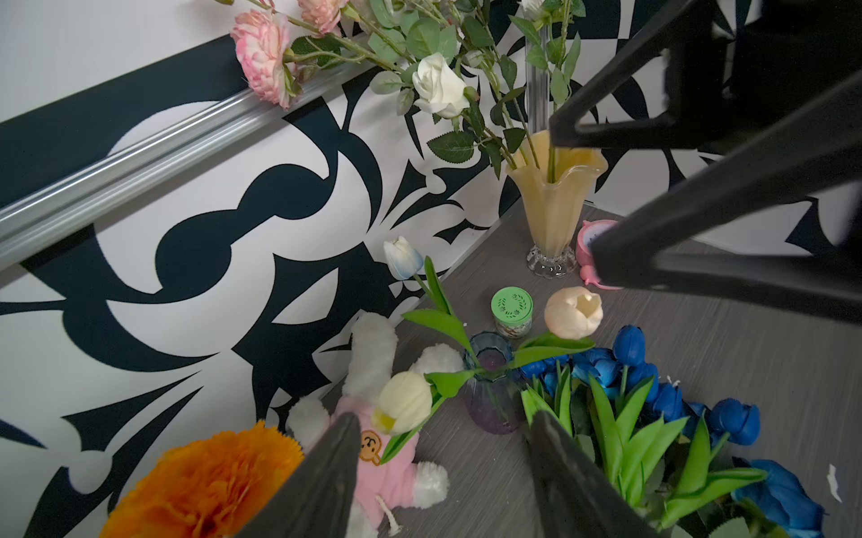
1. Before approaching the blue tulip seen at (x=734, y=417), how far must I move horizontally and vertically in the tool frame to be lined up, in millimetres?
right: 312 millimetres and down: 197 millimetres
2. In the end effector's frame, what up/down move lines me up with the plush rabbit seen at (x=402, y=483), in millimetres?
down: 307 millimetres
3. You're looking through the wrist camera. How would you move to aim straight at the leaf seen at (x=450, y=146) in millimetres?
right: 13 millimetres and up: 40 millimetres
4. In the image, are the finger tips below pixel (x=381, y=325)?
yes
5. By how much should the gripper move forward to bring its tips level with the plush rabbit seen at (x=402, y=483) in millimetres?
149 millimetres
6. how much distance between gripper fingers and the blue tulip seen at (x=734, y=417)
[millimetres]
398 millimetres
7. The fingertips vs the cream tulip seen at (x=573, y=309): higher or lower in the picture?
lower
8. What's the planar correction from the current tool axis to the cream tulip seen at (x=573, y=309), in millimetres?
right: 86 millimetres and down: 26 millimetres
